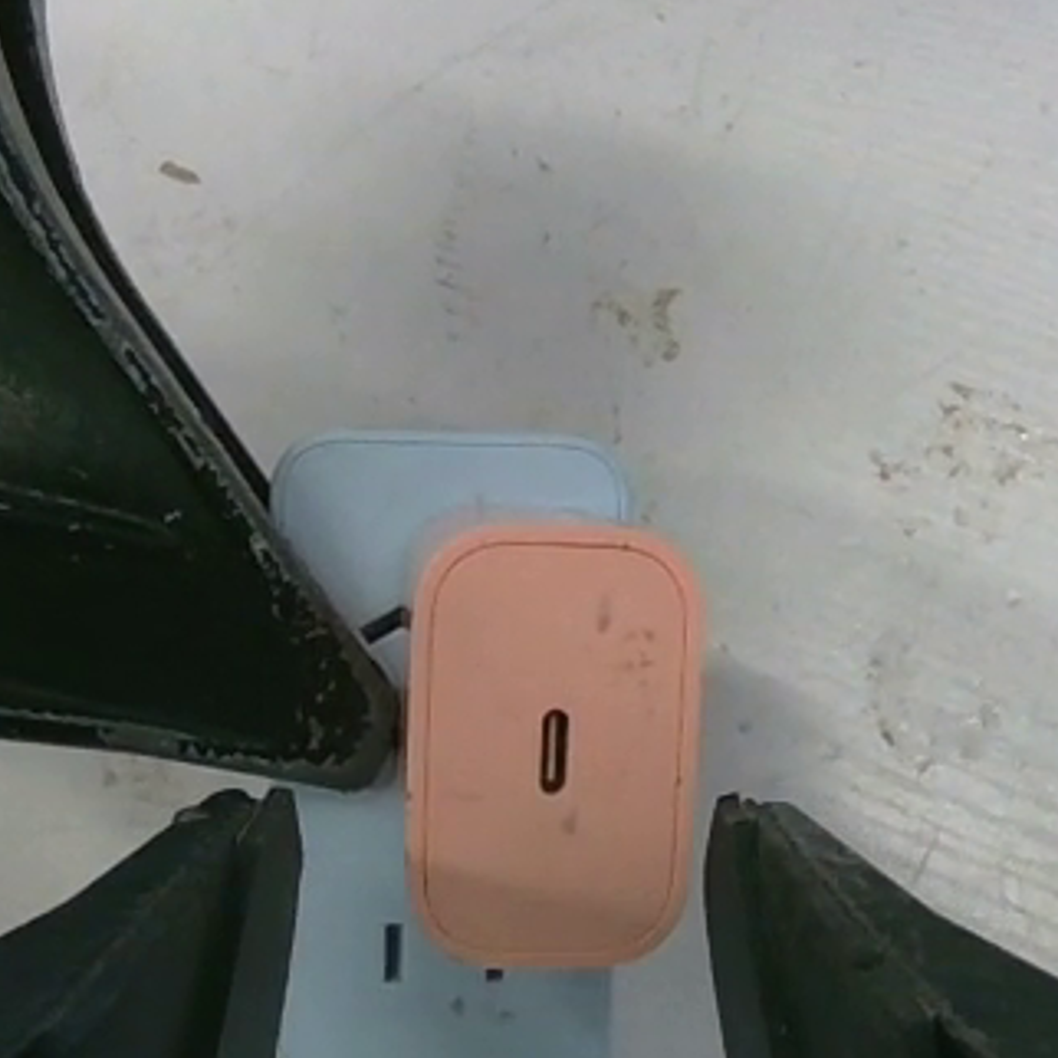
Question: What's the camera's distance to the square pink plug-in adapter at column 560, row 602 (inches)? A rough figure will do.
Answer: 5 in

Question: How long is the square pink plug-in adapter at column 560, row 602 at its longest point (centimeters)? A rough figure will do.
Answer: 4 cm

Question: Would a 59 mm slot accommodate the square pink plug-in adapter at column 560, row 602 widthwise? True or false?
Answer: true

